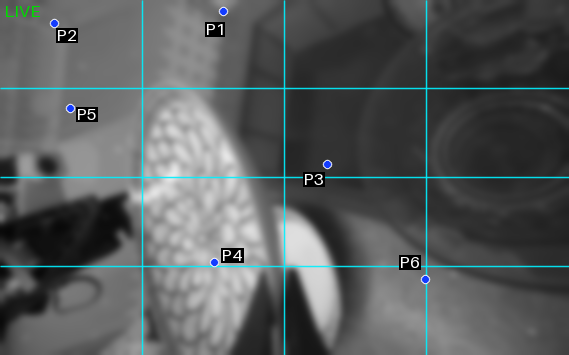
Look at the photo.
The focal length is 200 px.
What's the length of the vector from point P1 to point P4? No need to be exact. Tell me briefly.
Roughly 773 mm in a straight line.
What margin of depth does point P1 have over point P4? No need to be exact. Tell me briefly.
Around 503 mm deeper.
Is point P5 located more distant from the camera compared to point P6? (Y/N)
Y.
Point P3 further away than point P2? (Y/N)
N.
